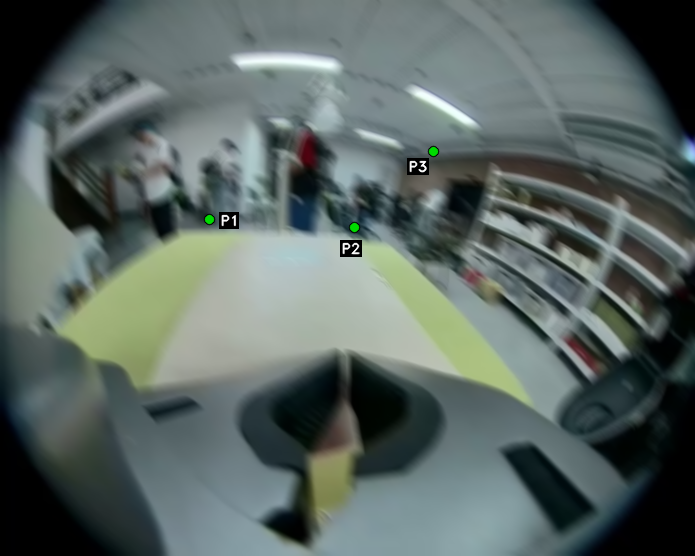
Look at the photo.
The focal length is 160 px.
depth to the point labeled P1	3.04 metres.
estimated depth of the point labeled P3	3.73 metres.
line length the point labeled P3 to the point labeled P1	6.16 metres.
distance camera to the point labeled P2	2.98 metres.
